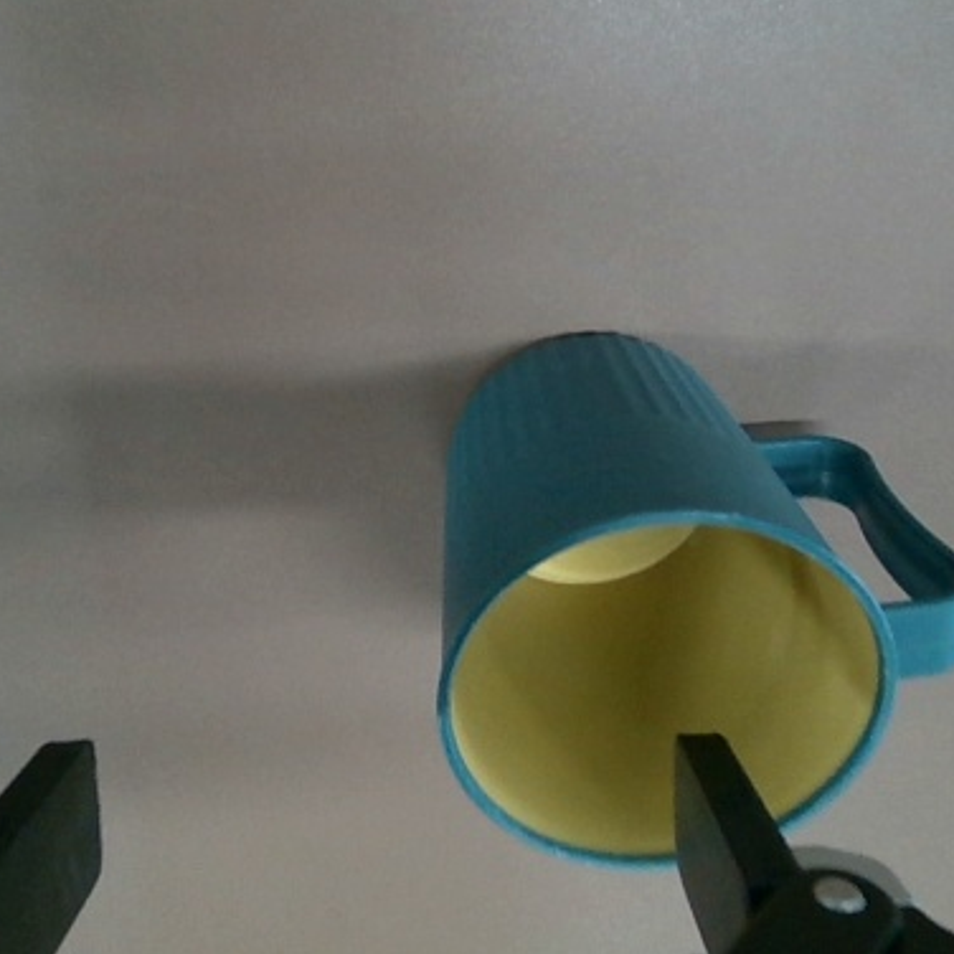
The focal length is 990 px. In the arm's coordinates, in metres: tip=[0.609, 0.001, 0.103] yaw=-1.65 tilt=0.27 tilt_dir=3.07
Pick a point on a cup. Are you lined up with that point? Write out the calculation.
Cup: pixel (666, 607)
Spot straight below the gripper: (406, 471)
Error right in the picture: about 0.066 m
Error up in the picture: about -0.029 m
Picture right, in the arm's axes = (cos(yaw), sin(yaw)) = (cos(-1.65), sin(-1.65)) = (-0.079, -0.997)
Picture up, in the arm's axes = (-sin(yaw), cos(yaw)) = (0.997, -0.079)
Move = error right * picture right + error up * picture up = 0.066 * (-0.079, -0.997) + (-0.029) * (0.997, -0.079) = (-0.034, -0.064) m
Target = tip + move = (0.609, 0.001) + (-0.034, -0.064) = (0.575, -0.063) m
Length of the move = sqrt((-0.034)^2 + (-0.064)^2) = 0.072 m
Lined up (within 0.02 m)? 0.072 >= 0.02, so no
